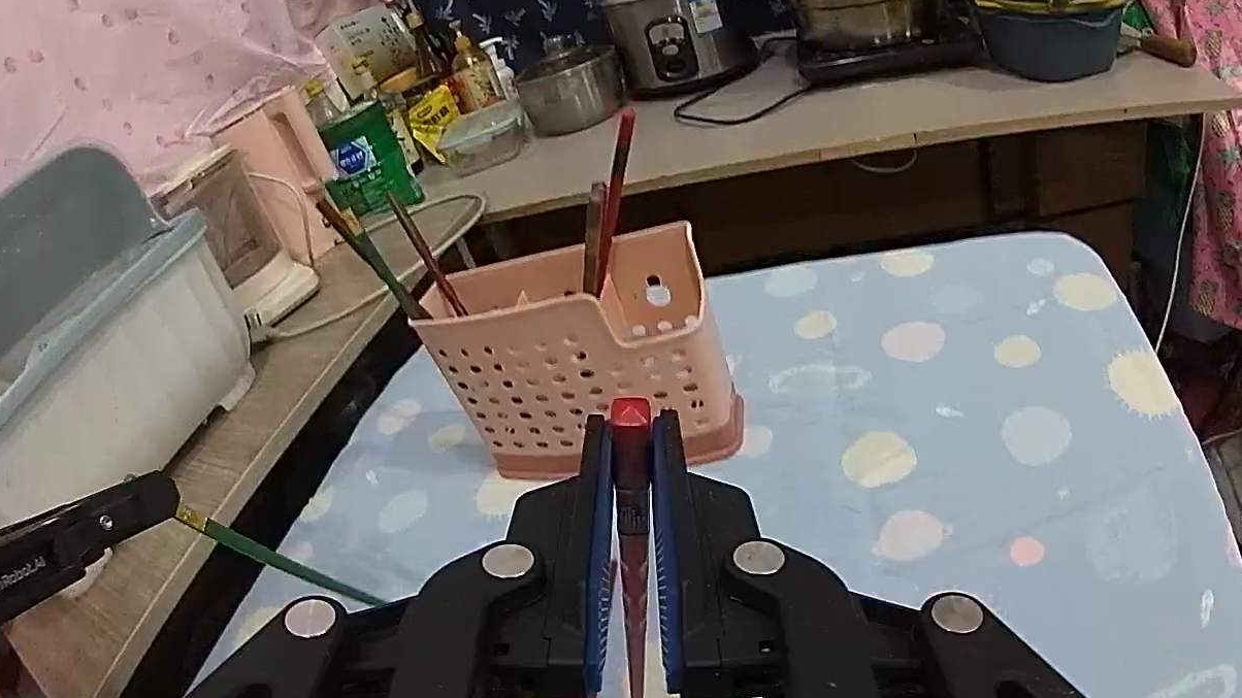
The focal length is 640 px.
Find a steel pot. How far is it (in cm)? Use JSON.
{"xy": [569, 90], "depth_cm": 102.0}
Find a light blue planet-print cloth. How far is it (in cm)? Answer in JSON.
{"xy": [966, 416], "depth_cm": 36.3}
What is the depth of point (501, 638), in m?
0.07
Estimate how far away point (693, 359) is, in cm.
37.6
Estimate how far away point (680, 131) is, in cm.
90.0
